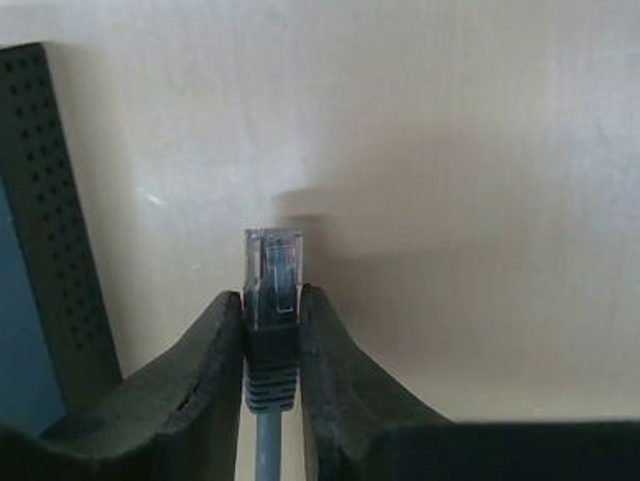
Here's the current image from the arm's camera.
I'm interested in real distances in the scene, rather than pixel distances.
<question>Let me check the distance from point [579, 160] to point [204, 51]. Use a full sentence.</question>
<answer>The vector from point [579, 160] to point [204, 51] has a length of 8.2 centimetres.</answer>
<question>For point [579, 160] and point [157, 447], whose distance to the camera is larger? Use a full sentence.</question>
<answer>Of point [579, 160] and point [157, 447], the more distant from the viewpoint is point [579, 160].</answer>
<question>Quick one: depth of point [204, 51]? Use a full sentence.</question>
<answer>The estimated depth of point [204, 51] from the camera is 14.1 centimetres.</answer>
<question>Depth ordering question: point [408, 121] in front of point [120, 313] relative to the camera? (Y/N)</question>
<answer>Y.</answer>
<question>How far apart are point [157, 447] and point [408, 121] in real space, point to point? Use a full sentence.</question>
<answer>The distance of point [157, 447] from point [408, 121] is about 9.4 centimetres.</answer>
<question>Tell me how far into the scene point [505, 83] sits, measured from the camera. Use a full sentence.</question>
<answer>From where the picture was taken, point [505, 83] is about 13.0 centimetres away.</answer>
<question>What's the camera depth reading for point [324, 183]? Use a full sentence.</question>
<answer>From the viewpoint of this photo, point [324, 183] is 14.7 centimetres away.</answer>
